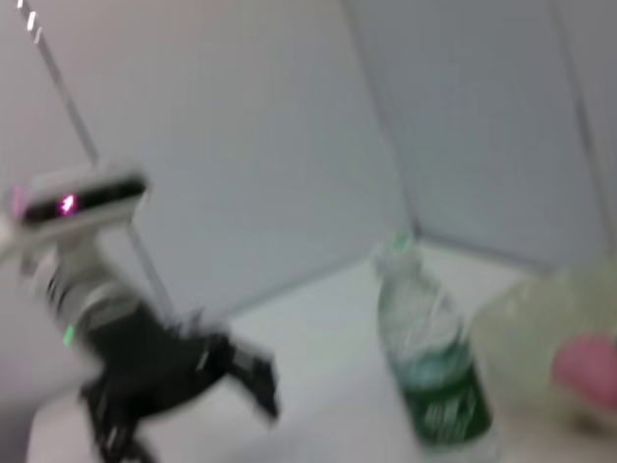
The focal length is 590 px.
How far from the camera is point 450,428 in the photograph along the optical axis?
402 mm

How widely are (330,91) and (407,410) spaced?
554 millimetres

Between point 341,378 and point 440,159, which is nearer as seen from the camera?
point 341,378

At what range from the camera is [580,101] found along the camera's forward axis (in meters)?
0.54

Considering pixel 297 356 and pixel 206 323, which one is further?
pixel 206 323

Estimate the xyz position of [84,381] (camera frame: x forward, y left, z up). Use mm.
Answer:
(810, 301, -203)

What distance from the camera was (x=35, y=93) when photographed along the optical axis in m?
0.73

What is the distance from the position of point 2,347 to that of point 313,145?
49.3 cm

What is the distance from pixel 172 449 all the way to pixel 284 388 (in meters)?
0.12

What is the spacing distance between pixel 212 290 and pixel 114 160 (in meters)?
0.23

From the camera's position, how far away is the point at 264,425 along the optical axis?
56.9 centimetres

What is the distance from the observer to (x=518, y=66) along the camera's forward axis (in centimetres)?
58.8

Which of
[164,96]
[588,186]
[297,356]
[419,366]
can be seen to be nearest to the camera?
[419,366]

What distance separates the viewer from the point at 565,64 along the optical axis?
533 mm

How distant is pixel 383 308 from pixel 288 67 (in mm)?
523

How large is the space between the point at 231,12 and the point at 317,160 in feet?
0.77

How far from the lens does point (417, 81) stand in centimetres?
76.7

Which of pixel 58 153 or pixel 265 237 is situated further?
pixel 265 237

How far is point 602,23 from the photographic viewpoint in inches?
18.88

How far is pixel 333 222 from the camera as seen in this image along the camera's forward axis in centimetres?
90.6

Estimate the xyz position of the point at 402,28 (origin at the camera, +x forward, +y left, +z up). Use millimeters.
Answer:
(747, -117, 253)

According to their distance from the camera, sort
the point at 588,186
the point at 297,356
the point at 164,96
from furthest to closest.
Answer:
the point at 164,96, the point at 297,356, the point at 588,186

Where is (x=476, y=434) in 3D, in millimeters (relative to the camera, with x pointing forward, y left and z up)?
(407, -114, -139)
